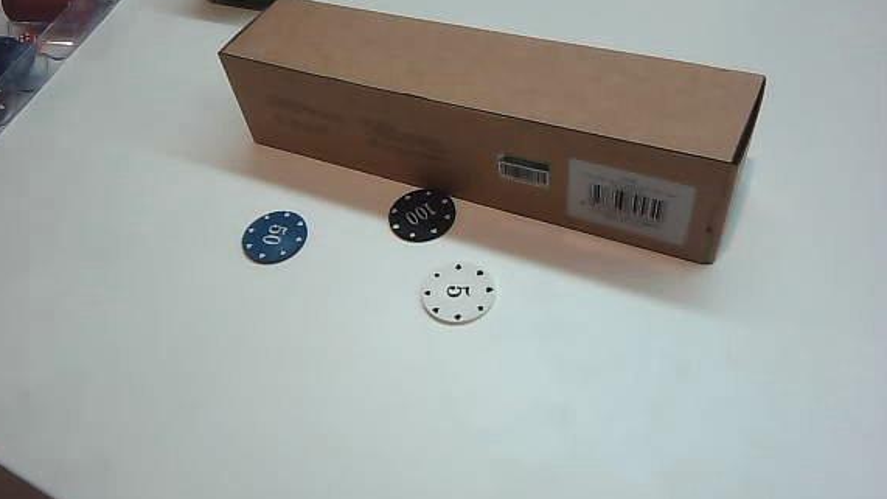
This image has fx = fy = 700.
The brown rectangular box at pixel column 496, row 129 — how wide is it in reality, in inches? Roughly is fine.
4 inches
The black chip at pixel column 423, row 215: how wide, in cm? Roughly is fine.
4 centimeters
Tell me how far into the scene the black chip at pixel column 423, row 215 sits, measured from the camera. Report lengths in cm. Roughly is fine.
40 centimeters
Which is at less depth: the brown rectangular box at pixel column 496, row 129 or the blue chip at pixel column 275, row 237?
the brown rectangular box
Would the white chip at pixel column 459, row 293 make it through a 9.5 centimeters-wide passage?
yes
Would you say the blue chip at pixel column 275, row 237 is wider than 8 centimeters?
no
